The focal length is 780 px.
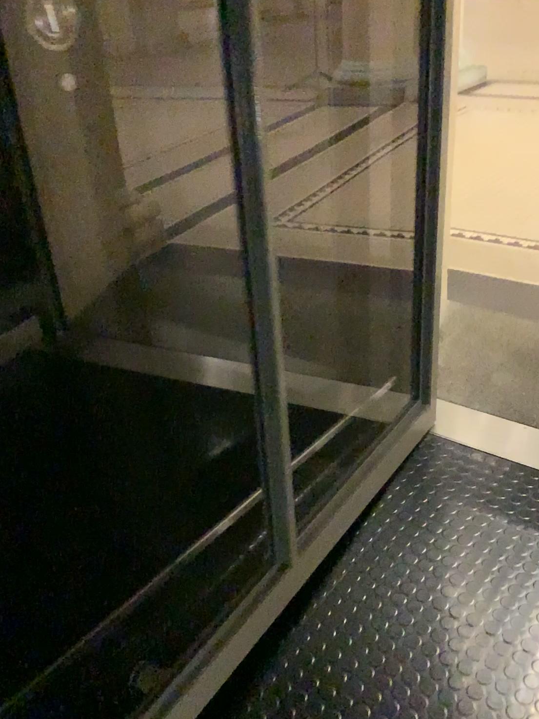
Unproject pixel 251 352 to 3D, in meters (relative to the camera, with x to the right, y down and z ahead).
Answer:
(-0.03, -0.01, 1.25)

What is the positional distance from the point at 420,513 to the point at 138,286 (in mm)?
865

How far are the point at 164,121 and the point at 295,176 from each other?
0.34 metres

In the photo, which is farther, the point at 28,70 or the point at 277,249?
the point at 277,249

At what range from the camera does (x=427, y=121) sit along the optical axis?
1.86m

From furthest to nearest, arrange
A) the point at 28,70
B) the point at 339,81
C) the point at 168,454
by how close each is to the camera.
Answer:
the point at 339,81
the point at 168,454
the point at 28,70

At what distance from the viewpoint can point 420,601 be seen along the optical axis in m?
1.50

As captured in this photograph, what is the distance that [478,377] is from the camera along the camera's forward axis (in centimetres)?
221

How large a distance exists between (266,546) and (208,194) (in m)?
0.68

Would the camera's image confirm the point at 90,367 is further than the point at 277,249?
No

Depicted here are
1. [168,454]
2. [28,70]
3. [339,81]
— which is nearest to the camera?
[28,70]

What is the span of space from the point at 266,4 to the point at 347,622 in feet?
3.67

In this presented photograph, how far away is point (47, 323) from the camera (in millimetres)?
975

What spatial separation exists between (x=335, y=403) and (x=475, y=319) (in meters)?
1.11

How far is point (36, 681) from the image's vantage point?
131cm

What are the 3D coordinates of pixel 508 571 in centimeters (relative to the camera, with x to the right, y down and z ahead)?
(47, 42, 154)

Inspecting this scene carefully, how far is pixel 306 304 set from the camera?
1659 mm

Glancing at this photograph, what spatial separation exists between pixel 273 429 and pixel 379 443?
1.82 ft

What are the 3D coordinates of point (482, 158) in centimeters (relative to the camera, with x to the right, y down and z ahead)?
(114, -107, 415)

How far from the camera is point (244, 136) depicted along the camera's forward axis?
109cm

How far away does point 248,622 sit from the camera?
1.39 m

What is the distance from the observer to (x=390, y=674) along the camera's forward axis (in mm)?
1366
